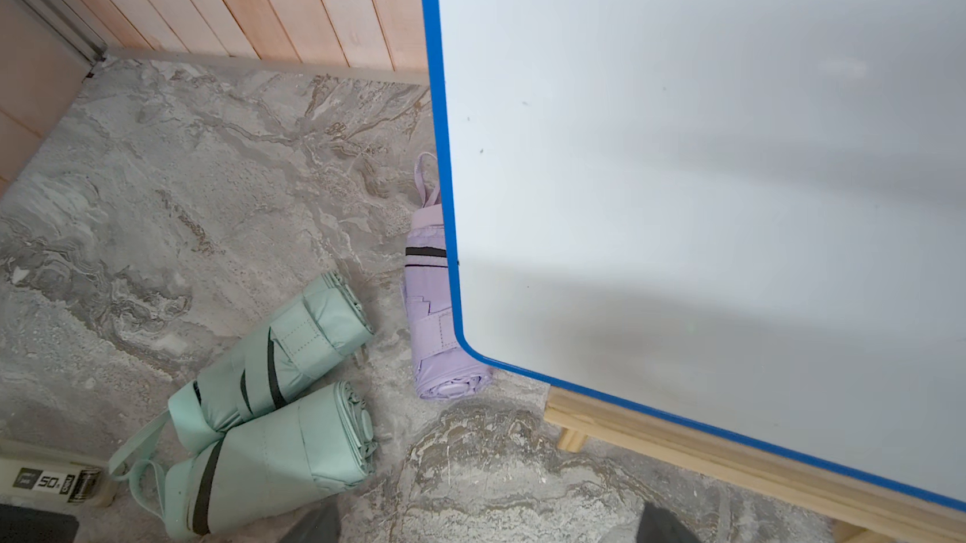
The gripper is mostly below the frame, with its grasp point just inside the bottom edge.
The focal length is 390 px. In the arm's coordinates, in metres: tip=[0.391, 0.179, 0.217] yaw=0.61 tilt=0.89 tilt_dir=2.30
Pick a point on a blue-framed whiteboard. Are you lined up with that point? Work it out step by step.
Blue-framed whiteboard: pixel (753, 168)
Spot straight below the gripper: (532, 504)
Error right in the image ≈ 0.084 m
Error up in the image ≈ 0.097 m
Image right, in the arm's axes = (cos(yaw), sin(yaw)) = (cos(0.61), sin(0.61)) = (0.820, 0.573)
Image up, in the arm's axes = (-sin(yaw), cos(yaw)) = (-0.573, 0.820)
Move = error right × image right + error up × image up = 0.084 × (0.820, 0.573) + 0.097 × (-0.573, 0.820) = (0.013, 0.128) m
New position = tip + move = (0.391, 0.179) + (0.013, 0.128) = (0.404, 0.307) m
Length of the move = √(0.013² + 0.128²) = 0.129 m
Lined up (within 0.02 m)? 0.129 ≥ 0.02, so no
